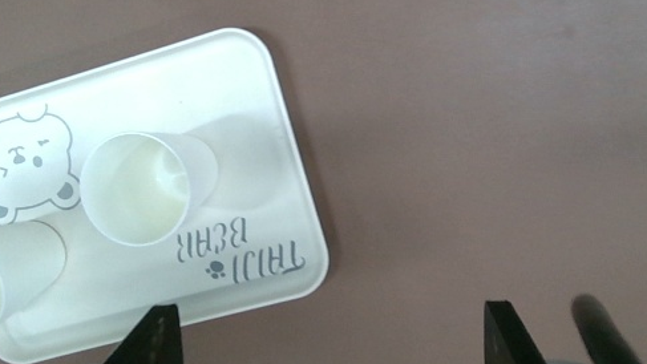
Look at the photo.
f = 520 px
What is the projected distance from the fingertips to the cup near 145,181 along the approach direction?
243 mm
In the direction the gripper is pointing, how far off is the tray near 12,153?
275 mm
Lateral offset direction of the cup near 145,181 relative to the TCP: left or right?
left
Gripper needs to go left or right to reach the tray?
left
